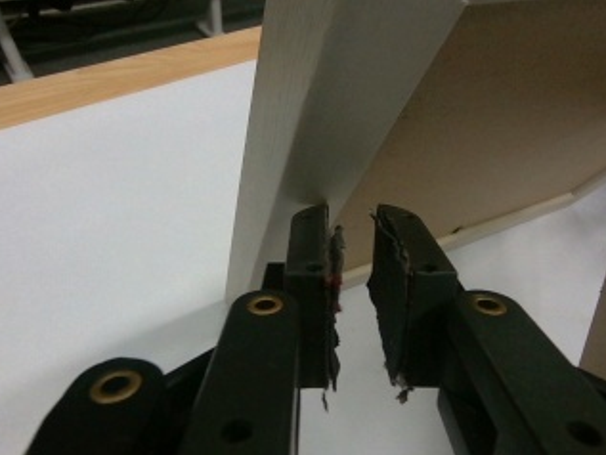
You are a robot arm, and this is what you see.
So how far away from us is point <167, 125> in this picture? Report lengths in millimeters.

318 mm

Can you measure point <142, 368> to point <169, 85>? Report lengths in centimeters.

34.0 cm

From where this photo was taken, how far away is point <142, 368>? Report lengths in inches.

2.4 in

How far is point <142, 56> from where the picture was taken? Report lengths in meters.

0.427 m

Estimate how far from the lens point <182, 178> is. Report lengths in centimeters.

27.9 cm

